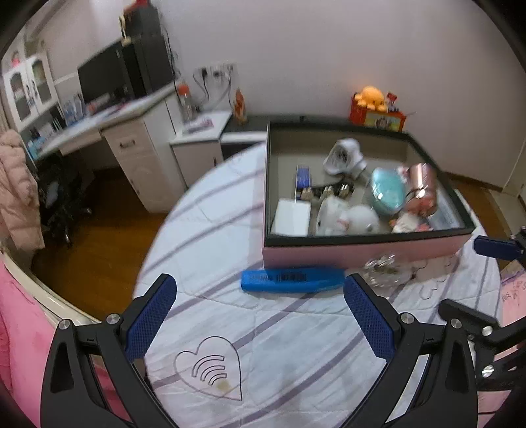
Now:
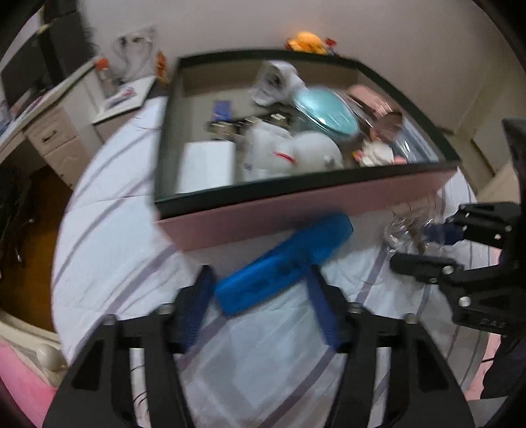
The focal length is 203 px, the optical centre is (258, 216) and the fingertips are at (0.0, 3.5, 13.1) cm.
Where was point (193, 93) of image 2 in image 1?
[279, 151]
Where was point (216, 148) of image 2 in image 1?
[300, 208]
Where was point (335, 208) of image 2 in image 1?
[370, 257]
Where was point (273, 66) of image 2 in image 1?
[343, 146]
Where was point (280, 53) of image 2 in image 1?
[349, 127]
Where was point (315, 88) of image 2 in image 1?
[374, 162]
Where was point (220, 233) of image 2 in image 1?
[296, 262]
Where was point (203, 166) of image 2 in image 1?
[290, 218]
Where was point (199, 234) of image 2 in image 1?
[283, 260]
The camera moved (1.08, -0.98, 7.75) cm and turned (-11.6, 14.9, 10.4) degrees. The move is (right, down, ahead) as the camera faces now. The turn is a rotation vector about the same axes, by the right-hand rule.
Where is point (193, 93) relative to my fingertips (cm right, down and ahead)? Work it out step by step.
Same point in image 1: (279, 151)
Lens distortion: too large to triangulate
Depth ≈ 21.5 cm
Right of the camera ≈ -8.3 cm
Down from the camera ≈ -15.8 cm
From the fingertips = (right, down, depth) − fingertips = (-8.3, -15.8, 21.5) − (0.0, 3.5, 13.1) = (-8.3, -19.3, 8.4) cm
Between the fingers? no
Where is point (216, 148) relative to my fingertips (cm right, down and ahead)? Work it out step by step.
Same point in image 1: (300, 208)
Lens distortion: too large to triangulate
Depth ≈ 13.9 cm
Right of the camera ≈ -3.0 cm
Down from the camera ≈ -4.9 cm
From the fingertips = (right, down, depth) − fingertips = (-3.0, -4.9, 13.9) − (0.0, 3.5, 13.1) = (-3.0, -8.4, 0.8) cm
Between the fingers? no
